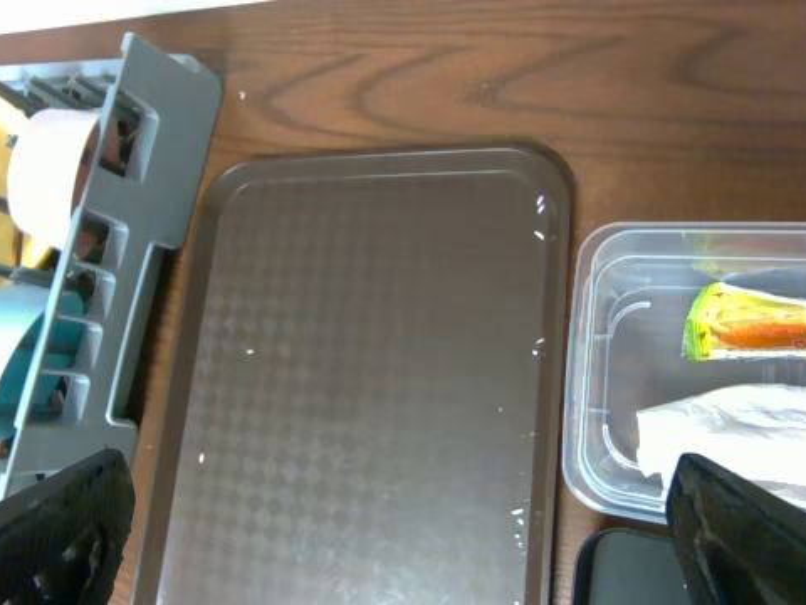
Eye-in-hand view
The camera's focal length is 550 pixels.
How far forward along the gripper's axis does the dish rack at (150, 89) sit relative to the gripper's fingertips? about 37.6cm
With respect to the gripper, is the dish rack located on the left or on the right? left
Would the jaws have to travel up or down in the wrist-cam image to be aimed directly at the dish rack? up
